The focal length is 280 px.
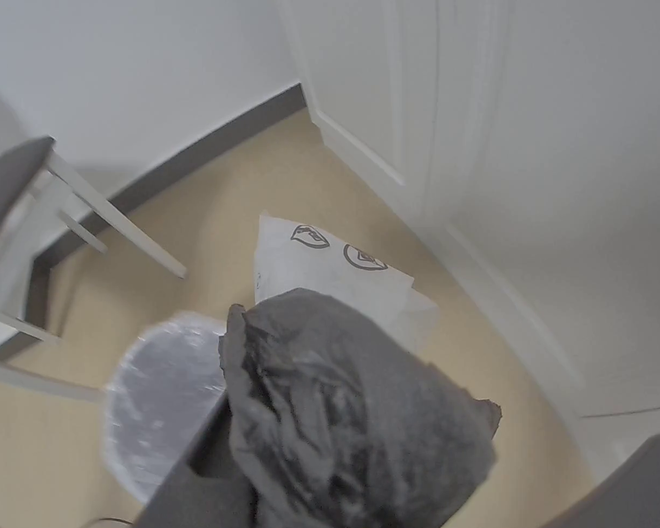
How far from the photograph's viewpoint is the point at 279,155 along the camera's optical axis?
0.766 meters

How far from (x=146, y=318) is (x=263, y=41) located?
80.1 cm

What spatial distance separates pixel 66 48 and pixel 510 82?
82.3 cm

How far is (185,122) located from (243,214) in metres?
0.333

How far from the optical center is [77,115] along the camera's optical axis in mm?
462

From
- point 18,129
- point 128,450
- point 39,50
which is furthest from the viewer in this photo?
point 18,129

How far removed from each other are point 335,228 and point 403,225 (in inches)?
5.77

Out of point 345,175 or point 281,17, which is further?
point 345,175

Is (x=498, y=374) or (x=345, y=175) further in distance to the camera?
(x=345, y=175)

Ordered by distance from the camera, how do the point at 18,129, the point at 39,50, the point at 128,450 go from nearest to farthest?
the point at 128,450 < the point at 39,50 < the point at 18,129

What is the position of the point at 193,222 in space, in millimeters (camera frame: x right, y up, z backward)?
(-374, 108, -703)

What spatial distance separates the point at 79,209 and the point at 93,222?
6.5cm

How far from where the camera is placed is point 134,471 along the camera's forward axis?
239 millimetres

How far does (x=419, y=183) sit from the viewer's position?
1.394ft

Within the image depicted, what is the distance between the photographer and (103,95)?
470 mm

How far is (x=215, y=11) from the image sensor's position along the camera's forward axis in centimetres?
47.6

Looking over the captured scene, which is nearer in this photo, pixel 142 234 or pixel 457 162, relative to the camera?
pixel 457 162

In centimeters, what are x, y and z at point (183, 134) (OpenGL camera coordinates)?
(-42.0, 37.7, -68.8)

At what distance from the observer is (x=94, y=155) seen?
1.861ft

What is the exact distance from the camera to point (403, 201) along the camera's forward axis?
51.3 centimetres

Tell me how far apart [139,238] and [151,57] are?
46.1cm

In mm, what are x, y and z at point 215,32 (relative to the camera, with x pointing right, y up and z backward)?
(-265, 581, -519)

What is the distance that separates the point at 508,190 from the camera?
10.79 inches
